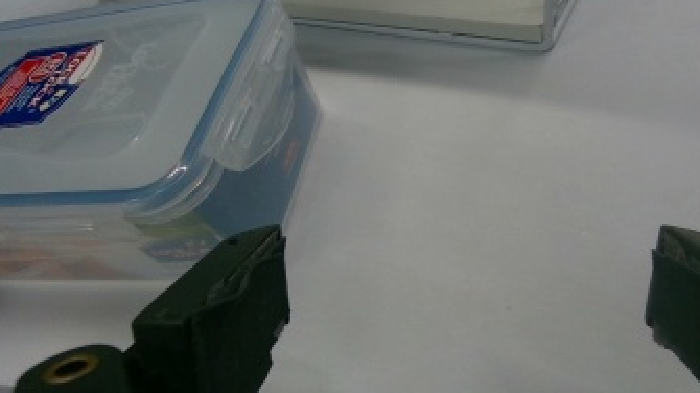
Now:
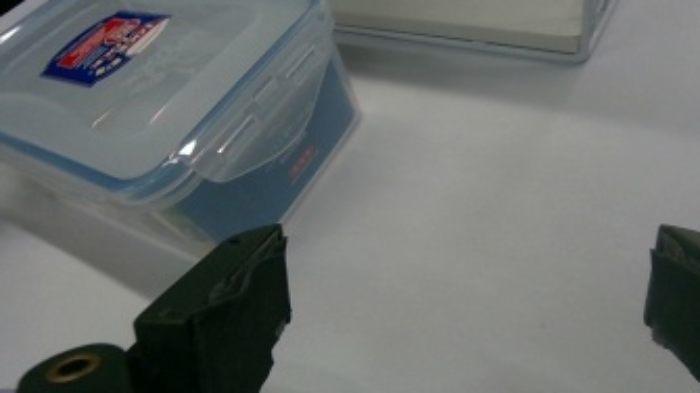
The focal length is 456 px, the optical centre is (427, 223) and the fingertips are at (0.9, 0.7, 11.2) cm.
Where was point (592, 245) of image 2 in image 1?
[571, 235]
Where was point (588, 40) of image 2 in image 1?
[551, 29]
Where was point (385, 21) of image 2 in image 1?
[345, 14]
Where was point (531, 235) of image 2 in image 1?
[508, 224]
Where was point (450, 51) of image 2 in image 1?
[415, 42]
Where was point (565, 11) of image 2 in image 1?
[527, 1]
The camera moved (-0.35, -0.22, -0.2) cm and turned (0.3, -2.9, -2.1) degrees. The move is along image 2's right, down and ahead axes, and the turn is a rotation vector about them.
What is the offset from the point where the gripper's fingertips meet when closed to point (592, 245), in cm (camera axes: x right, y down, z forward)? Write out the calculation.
Match in image 1: (571, 235)
Lens distortion: small
Corrected for the turn = (571, 235) rotated by (-0.3, 2.9, 2.1) degrees = (596, 243)
Shift in x = 596 - 592 = 4 px, too small to triangulate
Depth by eye ~ 17.9 cm
Right of the camera = (x - centre x) * depth / focal length = (592 - 427) * 17.9 / 456 = 6.5 cm
Down from the camera = (y - centre y) * depth / focal length = (245 - 223) * 17.9 / 456 = 0.9 cm
From the fingertips = (right, down, depth) - fingertips = (6.5, 0.9, 17.9) - (0.9, 0.7, 11.2) = (5.6, 0.2, 6.7) cm
Between the fingers? no
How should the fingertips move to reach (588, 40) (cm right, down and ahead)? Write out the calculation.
Match in image 1: (551, 29)
Lens distortion: small
Corrected for the turn = (551, 29) rotated by (-0.3, 2.9, 2.1) degrees = (583, 34)
Shift in y = 34 - 40 = -6 px, too small to triangulate
Depth by eye ~ 23.0 cm
Right of the camera = (x - centre x) * depth / focal length = (588 - 427) * 23.0 / 456 = 8.1 cm
Down from the camera = (y - centre y) * depth / focal length = (40 - 223) * 23.0 / 456 = -9.2 cm
From the fingertips = (right, down, depth) - fingertips = (8.1, -9.2, 23.0) - (0.9, 0.7, 11.2) = (7.2, -9.9, 11.8) cm
Between the fingers? no
